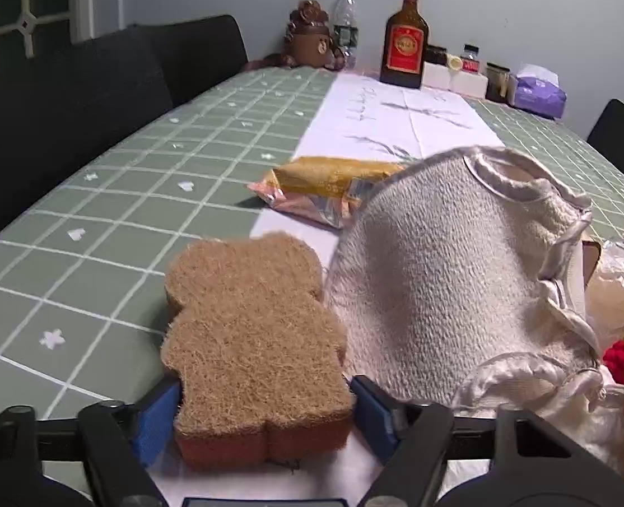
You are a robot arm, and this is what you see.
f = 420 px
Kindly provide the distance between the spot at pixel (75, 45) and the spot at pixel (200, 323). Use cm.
42.5

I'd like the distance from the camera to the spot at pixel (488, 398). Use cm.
14.2

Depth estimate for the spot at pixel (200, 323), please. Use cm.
16.9

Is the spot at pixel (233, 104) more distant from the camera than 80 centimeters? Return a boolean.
False

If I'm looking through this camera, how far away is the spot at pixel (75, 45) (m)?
0.393

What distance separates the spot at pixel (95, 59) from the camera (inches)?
16.6

